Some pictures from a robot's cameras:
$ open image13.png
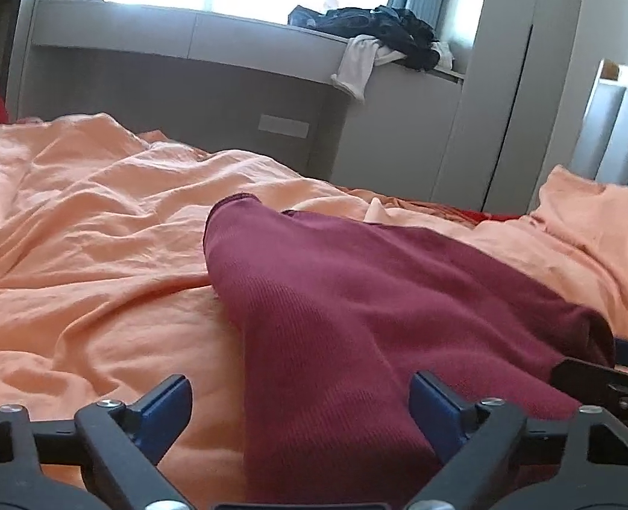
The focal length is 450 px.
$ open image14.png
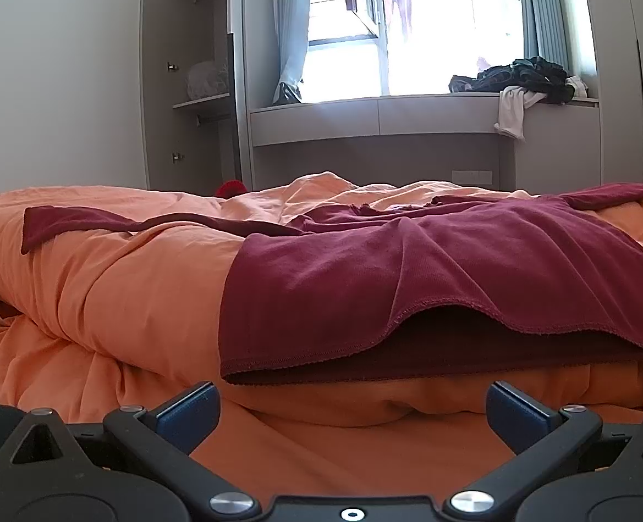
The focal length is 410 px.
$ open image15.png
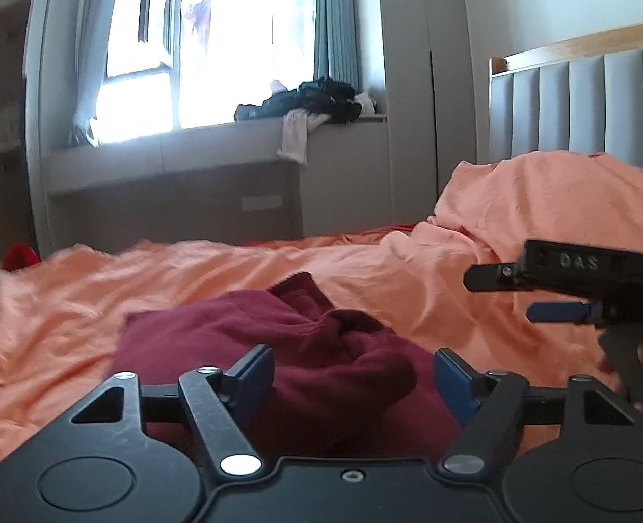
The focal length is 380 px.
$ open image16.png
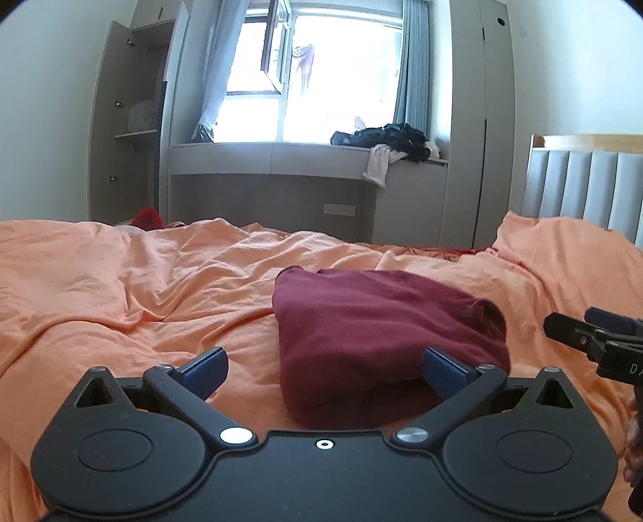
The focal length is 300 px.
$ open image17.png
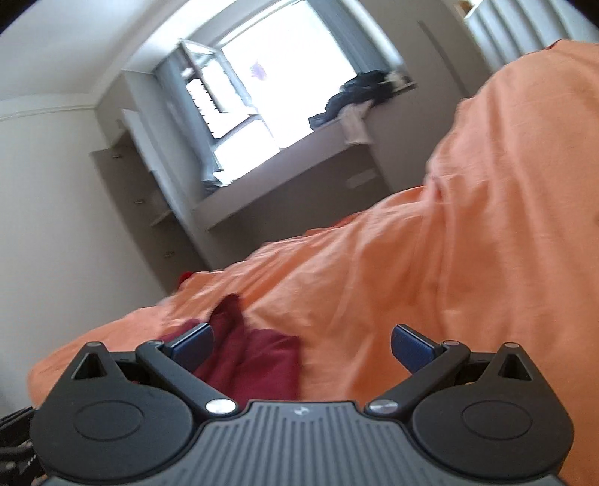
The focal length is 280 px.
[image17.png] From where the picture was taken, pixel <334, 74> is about 1.960 m away.
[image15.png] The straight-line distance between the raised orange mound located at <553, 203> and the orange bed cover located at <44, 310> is 0.890 m.
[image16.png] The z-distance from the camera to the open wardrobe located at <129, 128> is 1.635 m.
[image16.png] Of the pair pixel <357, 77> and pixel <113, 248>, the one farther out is pixel <357, 77>.
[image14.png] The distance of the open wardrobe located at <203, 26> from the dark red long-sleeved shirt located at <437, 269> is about 2.815 m.
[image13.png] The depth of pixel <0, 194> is 0.436 m.
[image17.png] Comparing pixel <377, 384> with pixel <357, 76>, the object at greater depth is pixel <357, 76>.
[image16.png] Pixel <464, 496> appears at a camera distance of 0.041 m.
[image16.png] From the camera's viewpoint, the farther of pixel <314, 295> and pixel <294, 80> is pixel <294, 80>.
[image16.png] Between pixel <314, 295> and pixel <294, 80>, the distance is 2.546 m.
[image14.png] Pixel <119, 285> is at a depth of 0.349 m.
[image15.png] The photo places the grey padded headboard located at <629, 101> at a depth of 0.741 m.
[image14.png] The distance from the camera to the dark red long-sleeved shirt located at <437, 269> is 0.241 m.
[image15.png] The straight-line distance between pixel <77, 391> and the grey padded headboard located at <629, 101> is 1.310 m.
